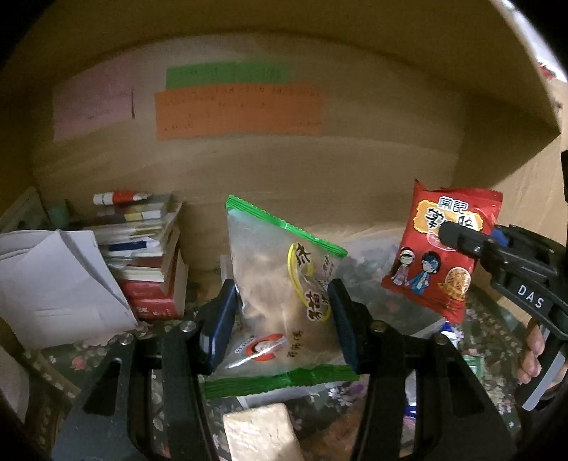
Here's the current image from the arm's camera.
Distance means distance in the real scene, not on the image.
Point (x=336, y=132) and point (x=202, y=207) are 20.2 cm apart.
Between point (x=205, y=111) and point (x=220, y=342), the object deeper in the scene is point (x=205, y=111).
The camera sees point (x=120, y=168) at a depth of 21.3 cm.
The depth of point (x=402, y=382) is 4.4 cm.
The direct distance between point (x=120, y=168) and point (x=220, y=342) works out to 26.2 cm.
